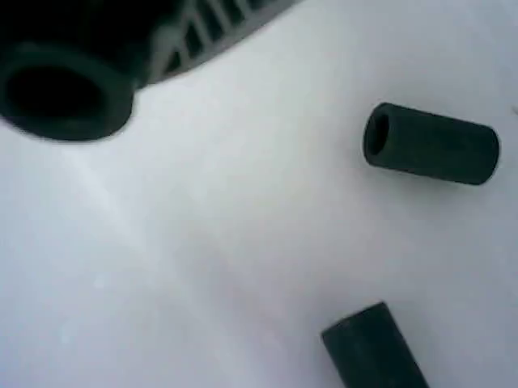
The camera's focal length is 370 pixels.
* **the loose sleeves @ [429, 145] width estimate:** 1.9 cm
